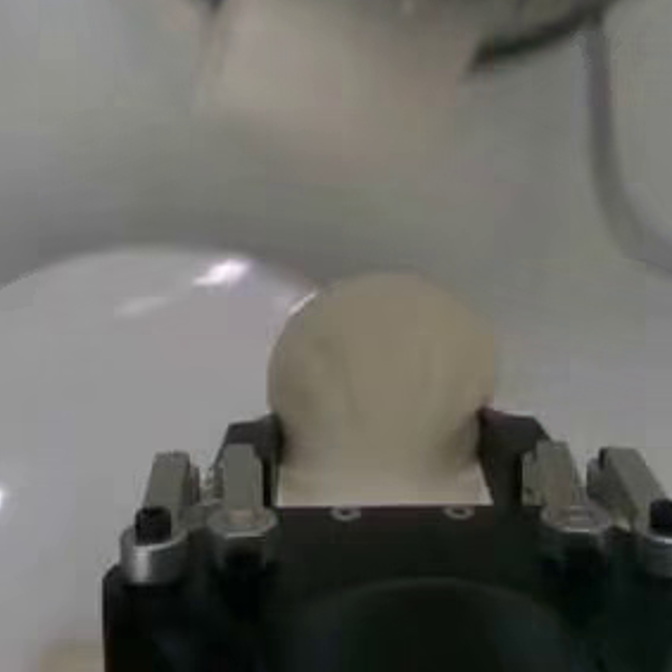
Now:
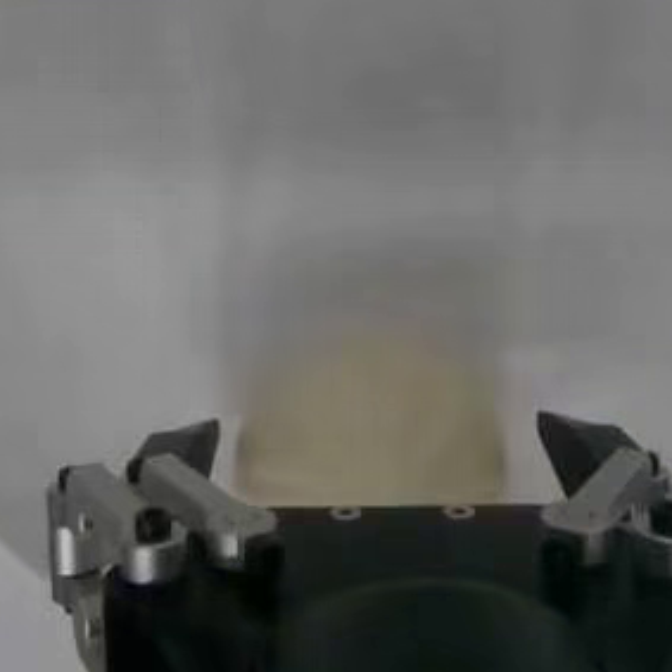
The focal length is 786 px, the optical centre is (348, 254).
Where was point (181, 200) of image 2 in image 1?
[27, 541]
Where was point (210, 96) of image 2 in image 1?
[59, 488]
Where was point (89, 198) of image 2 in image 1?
out of view
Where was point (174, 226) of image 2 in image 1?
[19, 555]
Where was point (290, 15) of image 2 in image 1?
[114, 454]
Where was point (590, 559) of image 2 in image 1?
on the gripper
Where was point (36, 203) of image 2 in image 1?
out of view
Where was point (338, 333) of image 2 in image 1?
[95, 632]
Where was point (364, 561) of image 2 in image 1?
on the gripper
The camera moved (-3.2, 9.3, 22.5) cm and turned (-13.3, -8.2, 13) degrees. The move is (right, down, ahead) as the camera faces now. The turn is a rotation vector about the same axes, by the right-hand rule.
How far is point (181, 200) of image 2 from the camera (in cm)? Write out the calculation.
In image 1: (27, 541)
Lens distortion: small
Without the rotation = (27, 541) rotated by (13.3, 8.2, -13) degrees = (211, 386)
Disparity in y = 386 − 200 = 186 px
Pixels from centre = 386 − 254 = 132 px
Depth = (focal length × move down − pixels from centre × move ahead) / disparity = (786 × 9.3 − 132 × 22.5) / 186 = (7309.8 − 2970) / 186 = 4339.8 / 186 = 23.3 cm
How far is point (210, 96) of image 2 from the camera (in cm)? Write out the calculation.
In image 1: (59, 488)
Lens distortion: small
Without the rotation = (59, 488) rotated by (13.3, 8.2, -13) degrees = (225, 337)
Disparity in y = 337 − 96 = 241 px
Pixels from centre = 337 − 254 = 83 px
Depth = (focal length × move down − pixels from centre × move ahead) / disparity = (786 × 9.3 − 83 × 22.5) / 241 = (7309.8 − 1867.5) / 241 = 5442.3 / 241 = 22.6 cm
